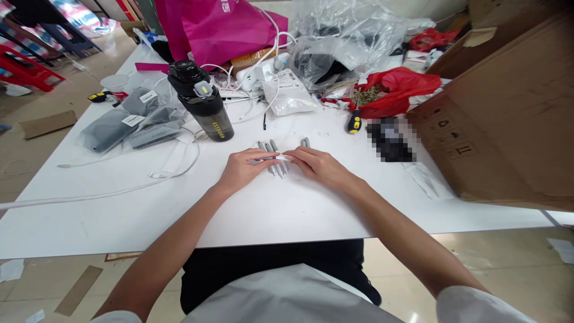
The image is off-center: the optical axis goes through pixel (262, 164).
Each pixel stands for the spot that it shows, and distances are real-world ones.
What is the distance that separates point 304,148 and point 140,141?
0.44m

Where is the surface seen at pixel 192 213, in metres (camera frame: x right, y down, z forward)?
(-0.132, 0.123, 0.263)

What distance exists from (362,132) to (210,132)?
0.46m

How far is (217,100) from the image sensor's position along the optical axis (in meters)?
0.29

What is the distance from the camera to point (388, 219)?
0.26 meters

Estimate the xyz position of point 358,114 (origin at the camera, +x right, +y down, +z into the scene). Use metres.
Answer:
(0.294, -0.202, 0.434)

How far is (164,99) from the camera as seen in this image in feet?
1.39

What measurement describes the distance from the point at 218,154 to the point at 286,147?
7.72 inches

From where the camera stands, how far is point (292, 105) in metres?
0.42

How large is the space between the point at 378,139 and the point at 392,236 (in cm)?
32.8

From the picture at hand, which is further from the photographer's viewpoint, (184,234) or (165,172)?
(165,172)

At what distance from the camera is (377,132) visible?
41.8cm

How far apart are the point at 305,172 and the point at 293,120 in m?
0.26

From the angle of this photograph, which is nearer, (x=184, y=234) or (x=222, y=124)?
(x=184, y=234)

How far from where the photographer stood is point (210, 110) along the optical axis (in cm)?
30.5

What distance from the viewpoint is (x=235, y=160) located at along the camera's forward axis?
0.27 m

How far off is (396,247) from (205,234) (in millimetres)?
377

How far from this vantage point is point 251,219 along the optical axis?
1.039 feet

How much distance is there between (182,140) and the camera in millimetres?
415

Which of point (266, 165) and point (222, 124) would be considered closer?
point (266, 165)

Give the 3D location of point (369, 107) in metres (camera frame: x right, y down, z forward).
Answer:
(0.324, -0.223, 0.427)

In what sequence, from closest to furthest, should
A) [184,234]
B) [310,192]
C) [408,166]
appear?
[184,234] < [310,192] < [408,166]

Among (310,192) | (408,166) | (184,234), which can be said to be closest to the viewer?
(184,234)
